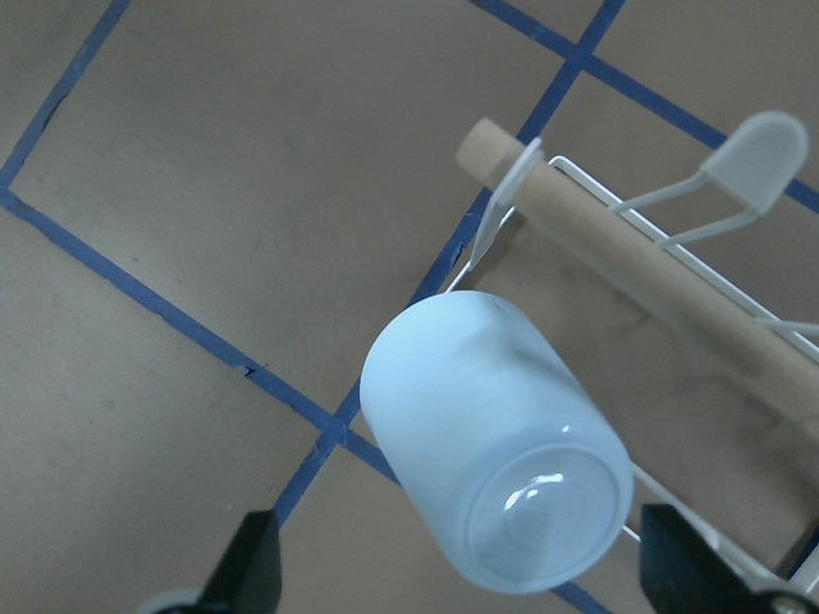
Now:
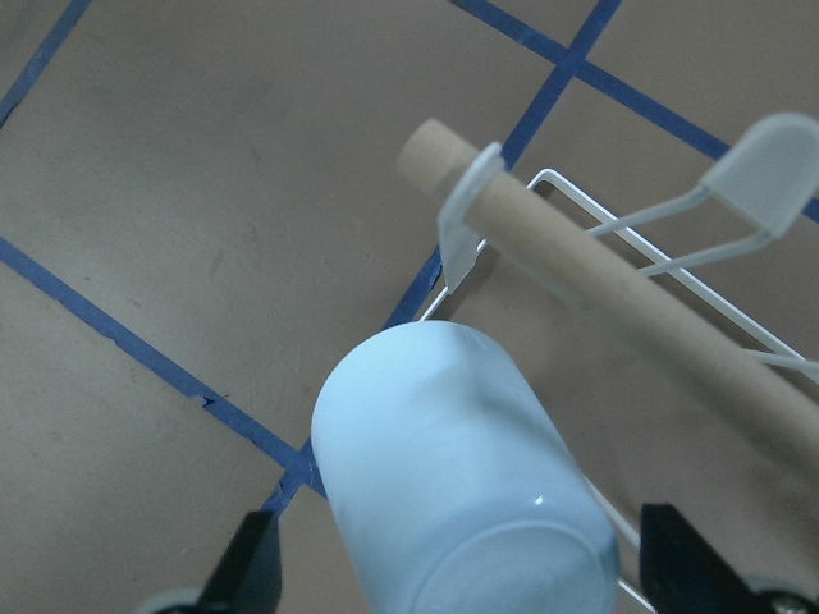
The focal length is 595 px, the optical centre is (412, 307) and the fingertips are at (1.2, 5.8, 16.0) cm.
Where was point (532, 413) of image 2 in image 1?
[557, 364]
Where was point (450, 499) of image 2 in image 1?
[493, 430]
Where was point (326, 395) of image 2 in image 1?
[376, 355]
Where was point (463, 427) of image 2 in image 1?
[501, 374]
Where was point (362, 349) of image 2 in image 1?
[405, 316]
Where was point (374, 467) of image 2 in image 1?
[426, 410]
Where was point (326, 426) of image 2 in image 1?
[377, 381]
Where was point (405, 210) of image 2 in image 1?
[428, 194]
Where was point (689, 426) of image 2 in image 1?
[684, 387]
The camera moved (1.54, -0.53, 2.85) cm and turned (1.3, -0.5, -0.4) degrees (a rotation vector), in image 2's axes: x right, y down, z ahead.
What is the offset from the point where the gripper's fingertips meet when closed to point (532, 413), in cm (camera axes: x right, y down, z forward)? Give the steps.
Same point in image 1: (557, 364)
Lens distortion: small
With the camera's turn undone = (557, 364) rotated by (-1.3, 0.5, 0.4) degrees = (562, 379)
Disparity in y = 379 - 413 = -34 px
Pixels from centre = 379 - 307 = 72 px
Depth = (focal length * move down - pixels from centre * move ahead) / disparity = (595 * (-0.53) - 72 * 2.85) / (-34) = (-315.35 - 205.2) / (-34) = -520.55 / (-34) = 15.3 cm
Right of the camera = (x - centre x) * depth / focal length = (532 - 412) * 15.3 / 595 = 3.1 cm
Down from the camera = (y - centre y) * depth / focal length = (413 - 307) * 15.3 / 595 = 2.7 cm
Offset = (right, down, depth) - fingertips = (3.1, 2.7, 15.3) - (1.2, 5.8, 16.0) = (1.9, -3.1, -0.7) cm
Between the fingers? no
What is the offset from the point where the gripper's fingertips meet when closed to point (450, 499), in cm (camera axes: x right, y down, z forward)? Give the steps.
Same point in image 1: (493, 430)
Lens distortion: small
With the camera's turn undone = (493, 430) rotated by (-1.3, 0.5, 0.4) degrees = (498, 445)
Disparity in y = 445 - 499 = -54 px
Pixels from centre = 445 - 307 = 138 px
Depth = (focal length * move down - pixels from centre * move ahead) / disparity = (595 * (-0.53) - 138 * 2.85) / (-54) = (-315.35 - 393.3) / (-54) = -708.65 / (-54) = 13.1 cm
Right of the camera = (x - centre x) * depth / focal length = (450 - 412) * 13.1 / 595 = 0.8 cm
Down from the camera = (y - centre y) * depth / focal length = (499 - 307) * 13.1 / 595 = 4.2 cm
Offset = (right, down, depth) - fingertips = (0.8, 4.2, 13.1) - (1.2, 5.8, 16.0) = (-0.4, -1.6, -2.9) cm
Between the fingers? no
